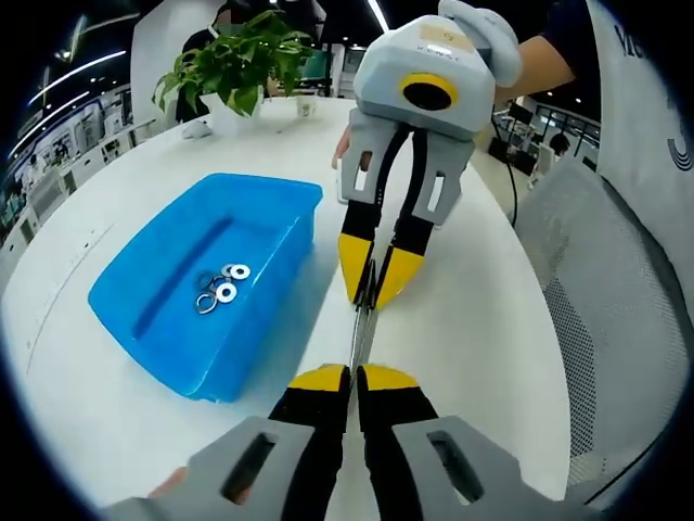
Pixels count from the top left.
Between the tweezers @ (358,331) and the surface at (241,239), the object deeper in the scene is the surface at (241,239).
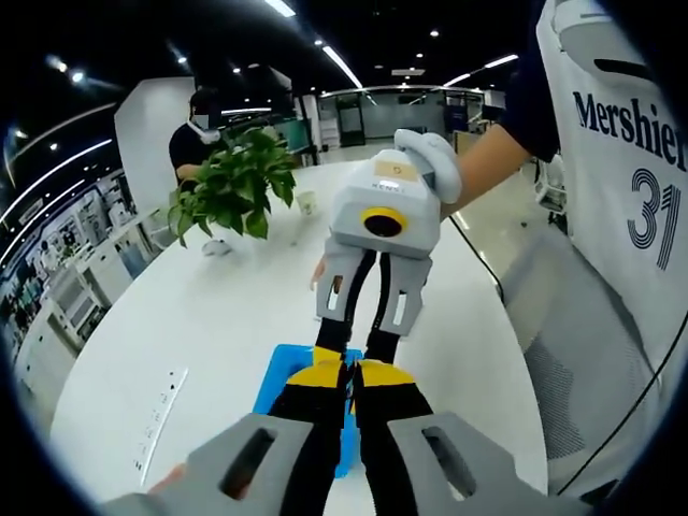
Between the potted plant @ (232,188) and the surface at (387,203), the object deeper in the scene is the potted plant @ (232,188).
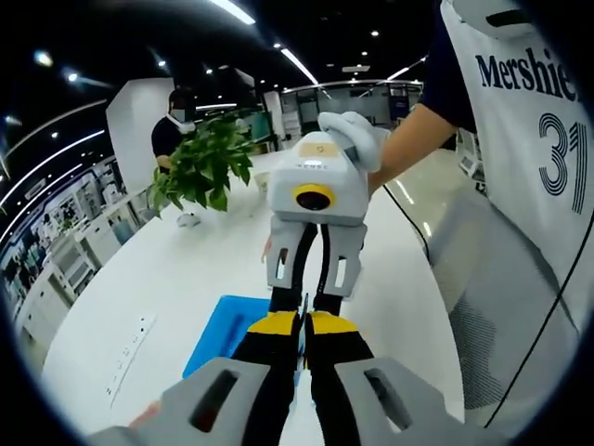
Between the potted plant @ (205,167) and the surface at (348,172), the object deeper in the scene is the potted plant @ (205,167).
